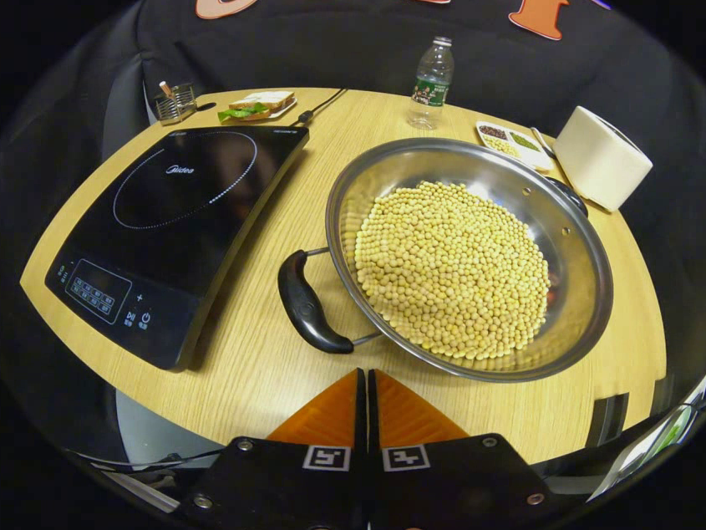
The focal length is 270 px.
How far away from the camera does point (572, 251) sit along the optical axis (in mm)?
211

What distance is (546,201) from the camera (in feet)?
0.78

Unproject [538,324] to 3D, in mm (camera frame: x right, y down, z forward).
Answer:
(169, 64, 200)

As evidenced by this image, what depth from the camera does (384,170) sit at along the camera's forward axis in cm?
26.2

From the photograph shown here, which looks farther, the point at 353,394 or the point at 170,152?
the point at 170,152

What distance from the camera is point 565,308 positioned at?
191 mm

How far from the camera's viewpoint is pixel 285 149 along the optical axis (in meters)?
0.28

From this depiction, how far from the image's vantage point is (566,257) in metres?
0.22

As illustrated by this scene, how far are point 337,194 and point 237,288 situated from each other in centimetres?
13.1

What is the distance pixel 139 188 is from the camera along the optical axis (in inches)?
9.31

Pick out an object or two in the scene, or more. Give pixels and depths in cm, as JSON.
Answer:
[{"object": "worktop", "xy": [261, 361], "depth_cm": 19.5}, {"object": "induction cooktop", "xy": [178, 211], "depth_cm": 21.9}]

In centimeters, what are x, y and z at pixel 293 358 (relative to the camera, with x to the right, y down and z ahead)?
(-4.7, 8.3, 19.8)

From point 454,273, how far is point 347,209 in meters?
0.12

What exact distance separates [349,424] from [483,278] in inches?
7.83

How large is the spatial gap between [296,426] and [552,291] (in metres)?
0.26

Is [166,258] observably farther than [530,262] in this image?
No

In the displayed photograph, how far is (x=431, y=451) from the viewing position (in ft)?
0.21

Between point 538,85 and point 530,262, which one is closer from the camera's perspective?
point 530,262
